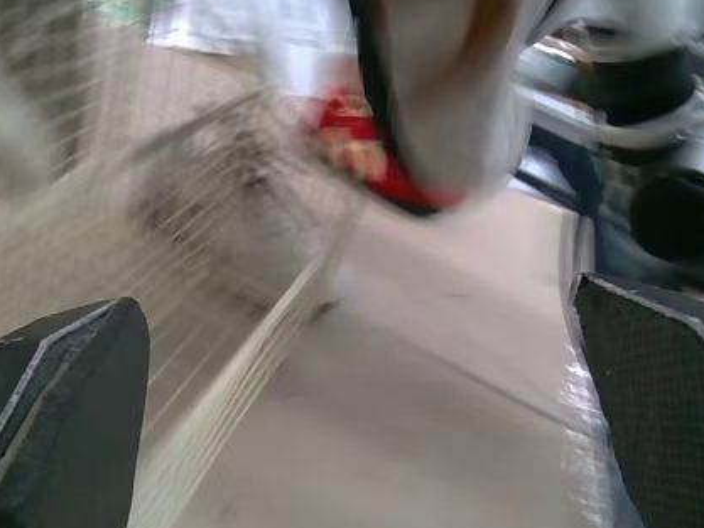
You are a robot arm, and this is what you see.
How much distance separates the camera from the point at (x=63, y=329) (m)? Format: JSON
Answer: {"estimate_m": 0.077}
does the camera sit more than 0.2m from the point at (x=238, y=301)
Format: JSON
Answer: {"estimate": true}
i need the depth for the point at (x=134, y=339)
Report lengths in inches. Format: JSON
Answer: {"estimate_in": 3.5}
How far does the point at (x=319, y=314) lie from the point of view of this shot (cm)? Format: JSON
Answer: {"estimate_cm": 42.5}
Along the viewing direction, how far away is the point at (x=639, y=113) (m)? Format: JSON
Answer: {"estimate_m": 0.365}
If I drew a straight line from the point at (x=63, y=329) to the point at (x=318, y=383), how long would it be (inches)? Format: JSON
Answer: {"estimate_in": 11.8}
